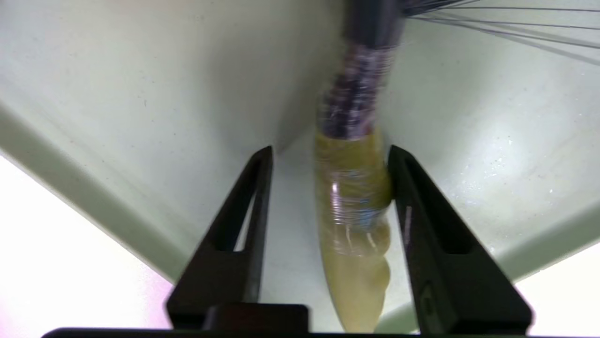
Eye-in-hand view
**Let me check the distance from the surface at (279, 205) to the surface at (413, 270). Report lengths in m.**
0.064 m

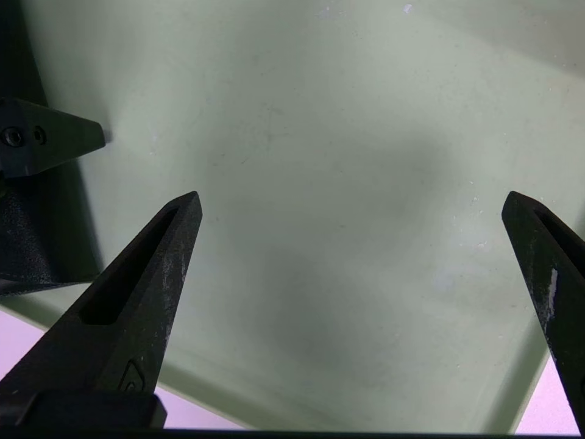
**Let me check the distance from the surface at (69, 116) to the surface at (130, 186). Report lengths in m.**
0.051 m

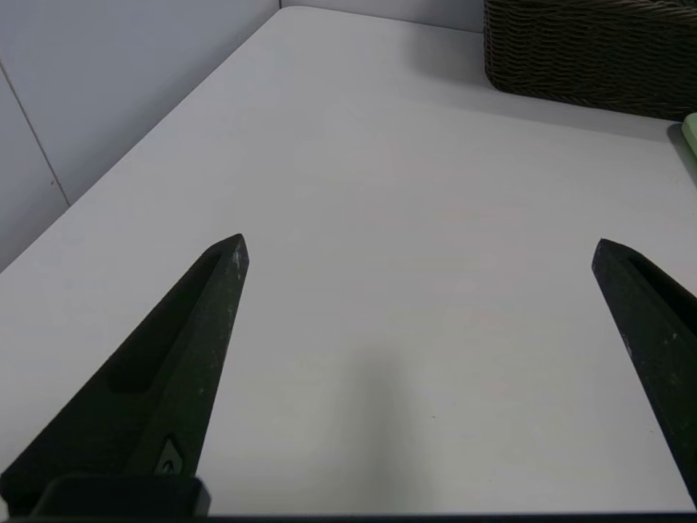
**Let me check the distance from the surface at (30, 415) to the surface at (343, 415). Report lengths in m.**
0.127 m

